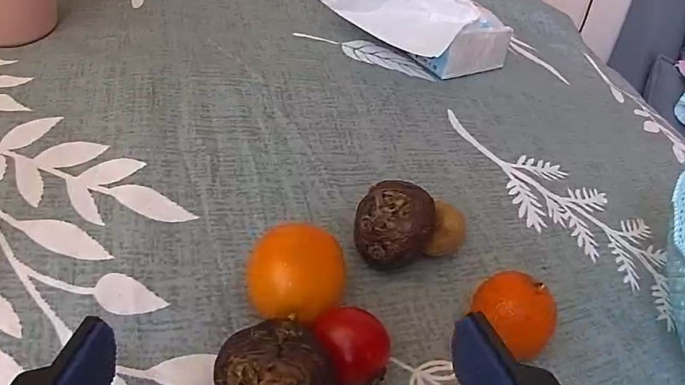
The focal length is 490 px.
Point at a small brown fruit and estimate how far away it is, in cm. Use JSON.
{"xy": [446, 228], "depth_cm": 21.6}
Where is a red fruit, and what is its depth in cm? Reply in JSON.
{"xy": [352, 344], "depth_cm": 16.1}
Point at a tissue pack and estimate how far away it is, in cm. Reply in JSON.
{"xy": [413, 15], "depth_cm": 33.8}
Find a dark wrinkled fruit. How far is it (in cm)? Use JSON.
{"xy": [274, 383], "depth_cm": 14.1}
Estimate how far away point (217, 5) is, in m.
0.39
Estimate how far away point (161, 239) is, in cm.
20.8
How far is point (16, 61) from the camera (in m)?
0.28
